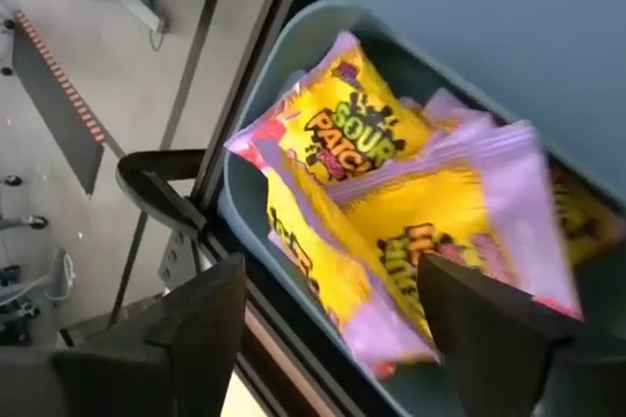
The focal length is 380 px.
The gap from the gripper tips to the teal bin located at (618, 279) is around 116 mm.
